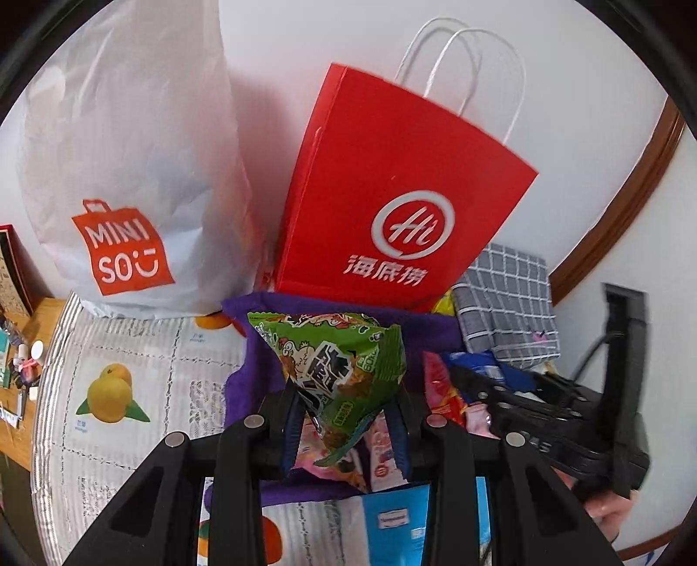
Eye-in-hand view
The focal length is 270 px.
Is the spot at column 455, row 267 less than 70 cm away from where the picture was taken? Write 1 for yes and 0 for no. 1
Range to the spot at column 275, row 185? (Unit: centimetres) 30.1 cm
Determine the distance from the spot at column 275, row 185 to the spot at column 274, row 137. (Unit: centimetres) 6.4 cm
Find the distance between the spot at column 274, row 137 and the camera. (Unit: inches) 9.9 in
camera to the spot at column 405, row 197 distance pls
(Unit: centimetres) 21.7 cm
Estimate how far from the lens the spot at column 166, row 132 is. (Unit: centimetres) 10.4 cm
